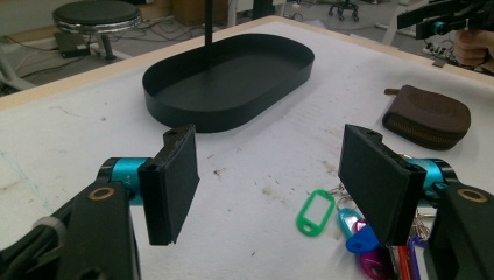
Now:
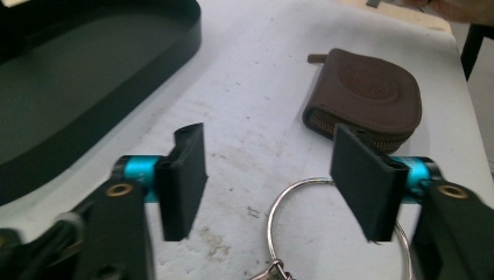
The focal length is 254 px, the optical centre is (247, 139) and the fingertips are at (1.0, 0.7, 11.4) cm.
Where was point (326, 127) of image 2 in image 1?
[399, 126]
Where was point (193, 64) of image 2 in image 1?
[307, 86]
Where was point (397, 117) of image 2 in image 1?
[452, 124]
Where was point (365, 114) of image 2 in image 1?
[428, 120]
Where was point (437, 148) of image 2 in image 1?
[484, 151]
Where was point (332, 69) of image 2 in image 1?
[404, 95]
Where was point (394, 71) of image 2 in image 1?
[451, 101]
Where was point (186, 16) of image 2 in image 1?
[303, 61]
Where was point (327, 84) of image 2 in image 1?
[400, 102]
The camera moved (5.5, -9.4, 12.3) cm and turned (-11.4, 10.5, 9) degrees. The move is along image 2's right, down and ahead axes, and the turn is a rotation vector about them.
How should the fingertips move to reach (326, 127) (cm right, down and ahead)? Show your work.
Match in image 1: (399, 126)
Lens distortion: small
Corrected for the turn = (399, 126) rotated by (11.4, -10.5, -9) degrees = (338, 58)
Parallax in y = 58 - 127 = -69 px
Pixels from centre = 58 - 139 = -81 px
Depth = (focal length * move down - pixels from centre * move ahead) / parallax = (254 * (-9.4) - (-81) * 12.3) / (-69) = (-2387.6 - (-996.3)) / (-69) = -1391.3 / (-69) = 20.2 cm
Right of the camera = (x - centre x) * depth / focal length = (326 - 247) * 20.2 / 254 = 6.3 cm
Down from the camera = (y - centre y) * depth / focal length = (127 - 139) * 20.2 / 254 = -1.0 cm
From the fingertips = (right, down, depth) - fingertips = (6.3, -1.0, 20.2) - (1.0, 0.7, 11.4) = (5.3, -1.7, 8.8) cm
Would the fingertips close on that exact spot? no
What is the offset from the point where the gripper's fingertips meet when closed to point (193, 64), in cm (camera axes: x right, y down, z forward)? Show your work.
Match in image 1: (307, 86)
Lens distortion: small
Corrected for the turn = (307, 86) rotated by (11.4, -10.5, -9) degrees = (248, 27)
Parallax in x = 248 - 193 = 55 px
Pixels from centre = 248 - 247 = 1 px
Depth = (focal length * move right - pixels from centre * move ahead) / parallax = (254 * 5.5 - 1 * 12.3) / 55 = (1397 - 12.3) / 55 = 1384.7 / 55 = 25.2 cm
Right of the camera = (x - centre x) * depth / focal length = (193 - 247) * 25.2 / 254 = -5.4 cm
Down from the camera = (y - centre y) * depth / focal length = (64 - 139) * 25.2 / 254 = -7.4 cm
From the fingertips = (right, down, depth) - fingertips = (-5.4, -7.4, 25.2) - (1.0, 0.7, 11.4) = (-6.4, -8.1, 13.8) cm
Would the fingertips close on that exact spot? no
